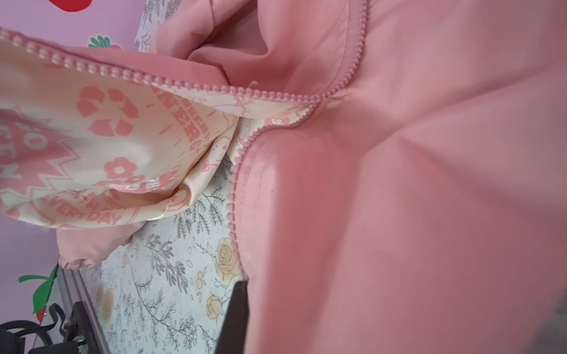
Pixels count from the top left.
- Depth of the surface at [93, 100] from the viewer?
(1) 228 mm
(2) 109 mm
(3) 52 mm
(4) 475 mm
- 2
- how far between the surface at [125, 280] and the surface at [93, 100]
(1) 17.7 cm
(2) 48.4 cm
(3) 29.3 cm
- 3
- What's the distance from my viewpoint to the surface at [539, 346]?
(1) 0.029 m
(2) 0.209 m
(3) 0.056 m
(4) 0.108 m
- 4
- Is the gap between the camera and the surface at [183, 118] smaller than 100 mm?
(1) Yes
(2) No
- 2
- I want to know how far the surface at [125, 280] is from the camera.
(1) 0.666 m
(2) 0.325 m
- 2
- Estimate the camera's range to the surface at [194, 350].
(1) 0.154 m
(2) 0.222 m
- 2
